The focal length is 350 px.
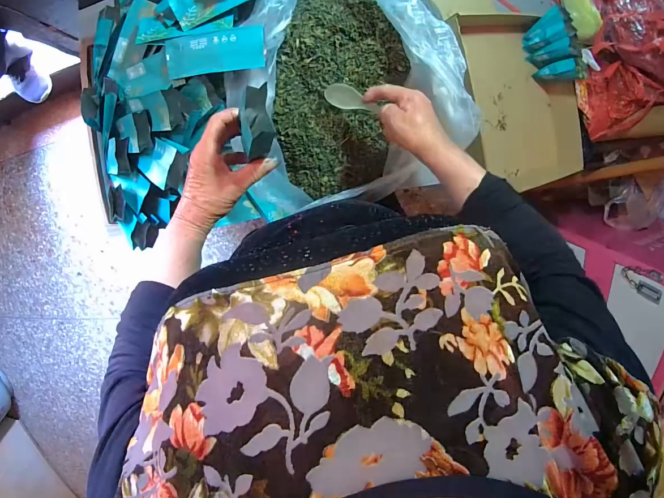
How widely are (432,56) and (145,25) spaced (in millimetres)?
385

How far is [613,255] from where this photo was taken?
751 millimetres

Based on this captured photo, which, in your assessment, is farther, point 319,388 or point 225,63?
point 225,63

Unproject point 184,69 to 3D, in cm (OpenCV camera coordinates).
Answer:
(-18.7, -22.9, 37.4)

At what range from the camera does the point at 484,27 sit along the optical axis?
19.96 inches

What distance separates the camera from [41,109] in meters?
0.866

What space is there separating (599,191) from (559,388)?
111.0 cm

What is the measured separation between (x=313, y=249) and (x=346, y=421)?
10.6 cm

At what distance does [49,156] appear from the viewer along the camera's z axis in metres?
0.952

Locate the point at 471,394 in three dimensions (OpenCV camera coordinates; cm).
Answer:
(6.7, 7.0, 14.6)

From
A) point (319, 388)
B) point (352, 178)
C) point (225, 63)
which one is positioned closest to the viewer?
point (319, 388)

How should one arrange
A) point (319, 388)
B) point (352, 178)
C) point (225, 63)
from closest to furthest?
1. point (319, 388)
2. point (225, 63)
3. point (352, 178)

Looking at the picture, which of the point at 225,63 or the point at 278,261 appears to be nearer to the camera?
the point at 278,261

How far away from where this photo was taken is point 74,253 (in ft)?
3.507

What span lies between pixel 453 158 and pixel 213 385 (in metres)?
0.321

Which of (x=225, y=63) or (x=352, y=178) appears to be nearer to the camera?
(x=225, y=63)

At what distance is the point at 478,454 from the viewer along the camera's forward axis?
126mm

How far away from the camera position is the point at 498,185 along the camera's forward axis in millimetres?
344

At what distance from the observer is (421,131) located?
364 mm

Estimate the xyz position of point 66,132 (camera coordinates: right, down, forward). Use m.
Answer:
(-0.963, -0.408, 0.939)

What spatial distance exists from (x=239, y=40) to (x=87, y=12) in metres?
0.388

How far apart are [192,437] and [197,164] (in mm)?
266

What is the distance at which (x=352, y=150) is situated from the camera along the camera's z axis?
524mm
